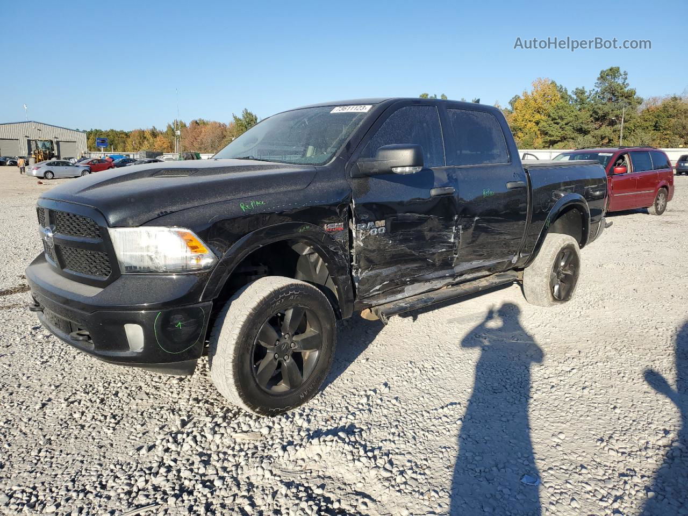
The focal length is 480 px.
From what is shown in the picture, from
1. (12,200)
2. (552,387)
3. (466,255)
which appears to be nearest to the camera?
(552,387)

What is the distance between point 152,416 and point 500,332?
2.94m

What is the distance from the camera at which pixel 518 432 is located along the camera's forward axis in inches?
109

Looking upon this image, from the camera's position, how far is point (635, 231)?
10164mm

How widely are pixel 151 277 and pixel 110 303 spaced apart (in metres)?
0.24

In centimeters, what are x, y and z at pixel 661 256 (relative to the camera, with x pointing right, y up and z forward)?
(492, 3, 749)

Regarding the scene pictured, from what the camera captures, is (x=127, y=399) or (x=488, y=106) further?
(x=488, y=106)

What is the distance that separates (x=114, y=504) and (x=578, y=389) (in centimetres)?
285

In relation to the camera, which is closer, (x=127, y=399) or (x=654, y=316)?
(x=127, y=399)

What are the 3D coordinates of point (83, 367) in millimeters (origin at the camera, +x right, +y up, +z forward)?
(-1895, -794, 3510)

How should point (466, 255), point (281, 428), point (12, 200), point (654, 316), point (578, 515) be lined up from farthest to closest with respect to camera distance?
point (12, 200) → point (654, 316) → point (466, 255) → point (281, 428) → point (578, 515)

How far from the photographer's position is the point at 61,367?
138 inches

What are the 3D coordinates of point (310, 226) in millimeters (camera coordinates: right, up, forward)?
(-199, 192, 2908)

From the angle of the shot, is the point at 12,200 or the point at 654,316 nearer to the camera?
the point at 654,316

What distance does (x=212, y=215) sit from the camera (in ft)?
8.36

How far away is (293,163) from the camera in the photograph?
3344 mm

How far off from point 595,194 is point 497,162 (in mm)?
1746

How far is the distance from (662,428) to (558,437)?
64 cm

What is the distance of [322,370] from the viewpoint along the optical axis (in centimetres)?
306

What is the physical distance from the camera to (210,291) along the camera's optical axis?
2541 millimetres

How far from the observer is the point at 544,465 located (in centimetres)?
247

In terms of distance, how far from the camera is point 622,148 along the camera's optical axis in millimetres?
11930

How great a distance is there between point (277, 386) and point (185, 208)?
1.18 meters
